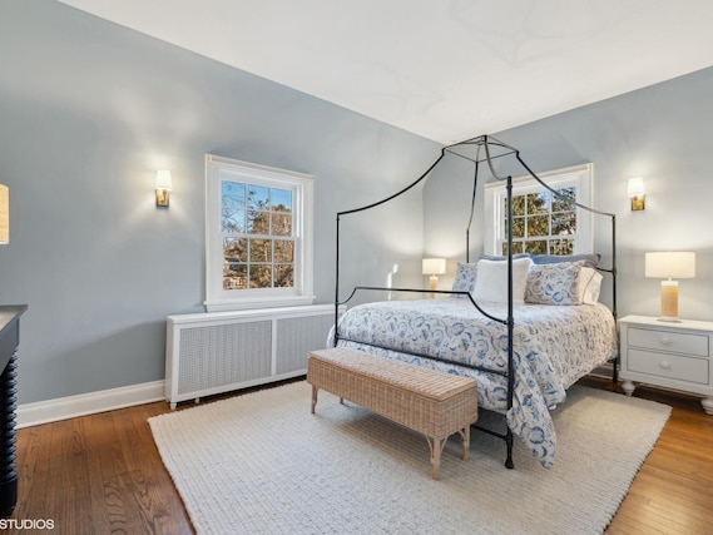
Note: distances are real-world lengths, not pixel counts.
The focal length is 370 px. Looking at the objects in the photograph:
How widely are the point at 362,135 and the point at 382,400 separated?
2.85 meters

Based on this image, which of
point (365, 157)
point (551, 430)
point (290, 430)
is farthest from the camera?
point (365, 157)

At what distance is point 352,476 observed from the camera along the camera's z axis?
1.85 meters

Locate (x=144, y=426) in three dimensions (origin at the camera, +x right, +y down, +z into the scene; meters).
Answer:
(-1.39, 1.05, 2.42)

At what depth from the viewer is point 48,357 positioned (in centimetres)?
244

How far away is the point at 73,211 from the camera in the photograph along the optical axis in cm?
251

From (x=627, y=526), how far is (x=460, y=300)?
206 centimetres

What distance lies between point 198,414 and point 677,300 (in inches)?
146

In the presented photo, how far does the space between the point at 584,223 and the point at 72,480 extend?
435 cm

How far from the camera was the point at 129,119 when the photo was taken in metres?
2.66

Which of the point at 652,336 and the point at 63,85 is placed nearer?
the point at 63,85

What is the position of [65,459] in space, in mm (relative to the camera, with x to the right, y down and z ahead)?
(-1577, 1040, 1990)

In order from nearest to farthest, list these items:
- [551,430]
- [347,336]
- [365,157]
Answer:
[551,430]
[347,336]
[365,157]

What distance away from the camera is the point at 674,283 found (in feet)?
9.73

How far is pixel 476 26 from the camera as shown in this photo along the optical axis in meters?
2.39

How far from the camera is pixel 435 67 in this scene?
2854mm

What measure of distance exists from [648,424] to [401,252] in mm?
2959

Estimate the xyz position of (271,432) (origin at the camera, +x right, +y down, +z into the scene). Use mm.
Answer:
(-535, 1036, 2314)

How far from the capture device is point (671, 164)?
124 inches

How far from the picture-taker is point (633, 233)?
132 inches

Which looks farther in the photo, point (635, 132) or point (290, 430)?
point (635, 132)

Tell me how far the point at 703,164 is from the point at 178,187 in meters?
4.21

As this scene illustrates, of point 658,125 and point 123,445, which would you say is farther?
point 658,125
